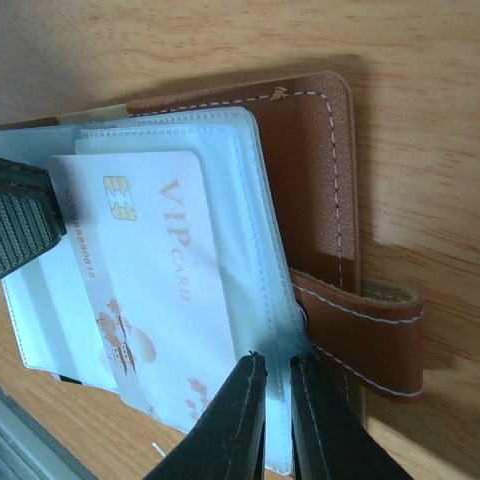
Query: Should the end effector go left or right so it's aligned with the wallet?
A) left B) right
Result: B
Query: Camera distance of the wallet?
A) 0.05 metres B) 0.03 metres C) 0.02 metres D) 0.07 metres
Result: D
